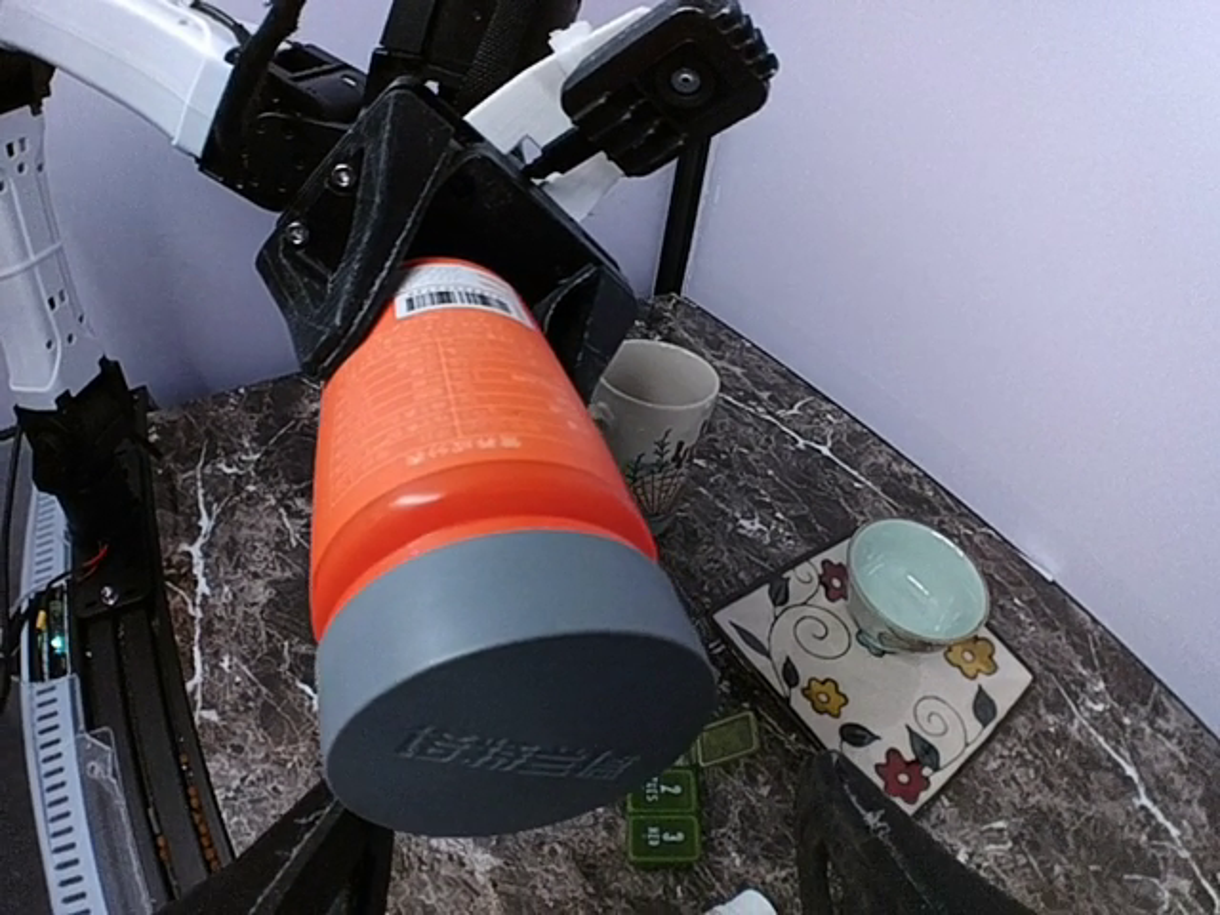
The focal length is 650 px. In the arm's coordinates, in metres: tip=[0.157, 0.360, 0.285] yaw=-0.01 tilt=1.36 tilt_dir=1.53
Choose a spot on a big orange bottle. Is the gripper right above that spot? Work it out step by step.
Big orange bottle: pixel (515, 671)
Where the gripper would land: (594, 790)
Offset right in the image ≈ -0.013 m
Offset up in the image ≈ -0.003 m
Image right, in the arm's axes = (cos(yaw), sin(yaw)) = (cos(-0.01), sin(-0.01)) = (1.000, -0.010)
Image up, in the arm's axes = (-sin(yaw), cos(yaw)) = (0.010, 1.000)
Move = offset right × image right + offset up × image up = -0.013 × (1.000, -0.010) + (-0.003) × (0.010, 1.000) = (-0.013, -0.003) m
Goal = tip + move = (0.157, 0.360) + (-0.013, -0.003) = (0.144, 0.357) m
Distance to move = √((-0.013)² + (-0.003)²) = 0.013 m
Lined up (within 0.02 m)? 0.013 < 0.02, so yes
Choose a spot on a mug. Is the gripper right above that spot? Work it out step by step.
Mug: pixel (630, 408)
Where the gripper would land: (594, 790)
Offset right in the image ≈ 0.045 m
Offset up in the image ≈ 0.322 m
Image right, in the arm's axes = (cos(yaw), sin(yaw)) = (cos(-0.01), sin(-0.01)) = (1.000, -0.010)
Image up, in the arm's axes = (-sin(yaw), cos(yaw)) = (0.010, 1.000)
Move = offset right × image right + offset up × image up = 0.045 × (1.000, -0.010) + 0.322 × (0.010, 1.000) = (0.048, 0.322) m
Goal = tip + move = (0.157, 0.360) + (0.048, 0.322) = (0.205, 0.682) m
Distance to move = √(0.048² + 0.322²) = 0.326 m
Lined up (within 0.02 m)? 0.326 ≥ 0.02, so no
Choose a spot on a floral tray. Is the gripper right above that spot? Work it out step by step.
Floral tray: pixel (908, 715)
Where the gripper would land: (594, 790)
Offset right in the image ≈ 0.262 m
Offset up in the image ≈ 0.165 m
Image right, in the arm's axes = (cos(yaw), sin(yaw)) = (cos(-0.01), sin(-0.01)) = (1.000, -0.010)
Image up, in the arm's axes = (-sin(yaw), cos(yaw)) = (0.010, 1.000)
Move = offset right × image right + offset up × image up = 0.262 × (1.000, -0.010) + 0.165 × (0.010, 1.000) = (0.264, 0.162) m
Goal = tip + move = (0.157, 0.360) + (0.264, 0.162) = (0.421, 0.522) m
Distance to move = √(0.264² + 0.162²) = 0.310 m
Lined up (within 0.02 m)? 0.310 ≥ 0.02, so no
